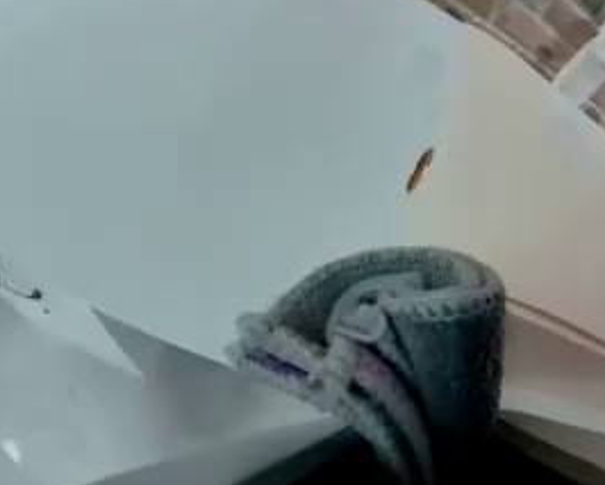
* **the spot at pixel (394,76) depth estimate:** 30.3cm
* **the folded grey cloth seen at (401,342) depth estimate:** 6.5cm
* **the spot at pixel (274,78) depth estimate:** 24.9cm
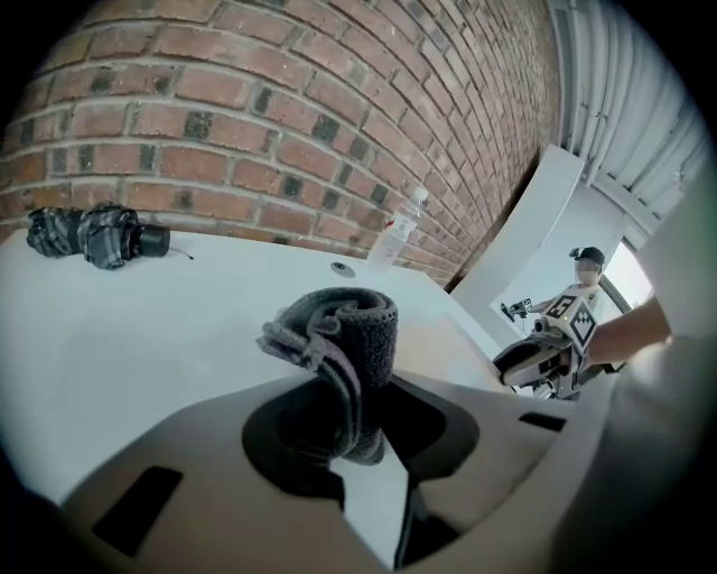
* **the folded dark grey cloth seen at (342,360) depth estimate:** 7.0cm
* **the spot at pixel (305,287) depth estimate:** 25.7cm
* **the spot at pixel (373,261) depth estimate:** 42.0cm
